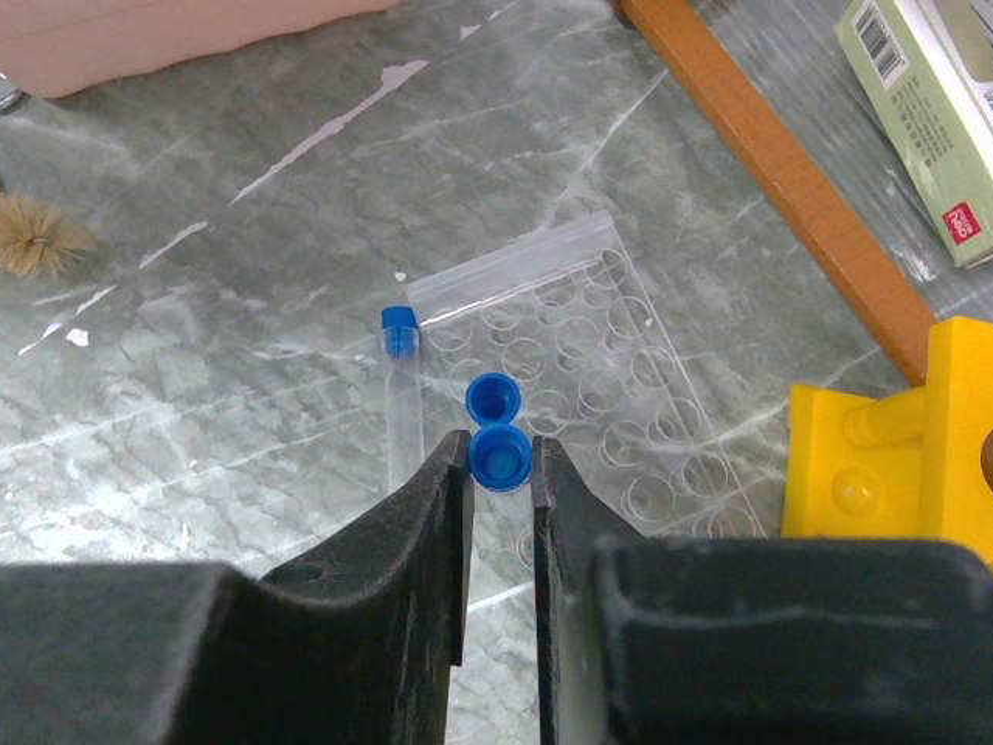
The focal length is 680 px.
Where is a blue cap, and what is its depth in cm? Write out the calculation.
Location: (498, 446)
Edge pixels: (499, 424), (499, 491)
Size in the image = 491 - 424 = 67 px
Real size ≈ 1.3 cm
Distance = focal length * real size / size in the image = 680 * 1.3 / 67 = 13.2 cm
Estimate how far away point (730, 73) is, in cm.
26.5
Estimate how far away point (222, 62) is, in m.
0.28
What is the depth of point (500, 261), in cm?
25.6
